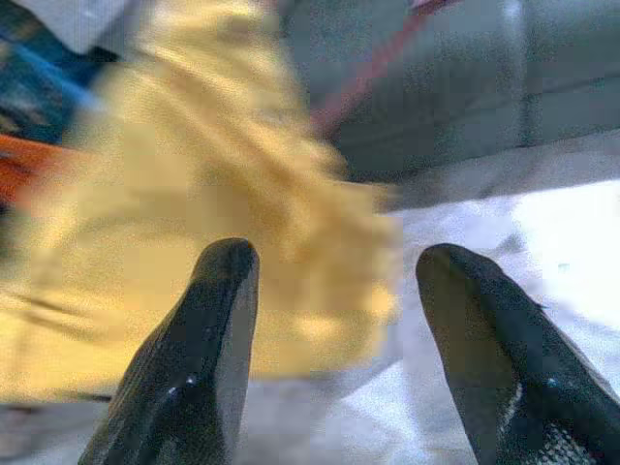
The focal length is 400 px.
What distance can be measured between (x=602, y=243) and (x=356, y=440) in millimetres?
667

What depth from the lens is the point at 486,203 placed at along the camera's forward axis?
973mm

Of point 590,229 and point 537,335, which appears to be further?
point 590,229

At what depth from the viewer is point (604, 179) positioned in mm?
877

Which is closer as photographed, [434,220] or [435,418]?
[435,418]

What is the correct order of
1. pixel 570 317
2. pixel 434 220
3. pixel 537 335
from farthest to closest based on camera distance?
1. pixel 434 220
2. pixel 570 317
3. pixel 537 335

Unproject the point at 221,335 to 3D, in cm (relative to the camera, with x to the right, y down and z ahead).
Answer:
(-1.4, 1.6, 6.2)

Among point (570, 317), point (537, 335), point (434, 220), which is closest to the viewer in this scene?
point (537, 335)

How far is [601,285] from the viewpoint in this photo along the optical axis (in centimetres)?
78.9

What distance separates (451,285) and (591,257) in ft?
3.027

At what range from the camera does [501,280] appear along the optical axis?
2.94 inches

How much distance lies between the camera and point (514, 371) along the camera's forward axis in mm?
61

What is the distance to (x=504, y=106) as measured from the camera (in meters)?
0.845

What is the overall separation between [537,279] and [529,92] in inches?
15.73

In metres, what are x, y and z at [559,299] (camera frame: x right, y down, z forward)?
(0.514, 0.140, 0.807)

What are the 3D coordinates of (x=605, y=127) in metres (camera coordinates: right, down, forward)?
(0.670, -0.240, 0.885)

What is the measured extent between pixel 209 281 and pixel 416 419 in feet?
2.796

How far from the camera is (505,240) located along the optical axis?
2.974ft

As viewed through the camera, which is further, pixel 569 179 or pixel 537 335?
pixel 569 179

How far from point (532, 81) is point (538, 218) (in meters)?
0.304

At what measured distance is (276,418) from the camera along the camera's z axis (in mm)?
908

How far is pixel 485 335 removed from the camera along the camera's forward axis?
0.070 meters

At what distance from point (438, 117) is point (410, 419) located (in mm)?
651
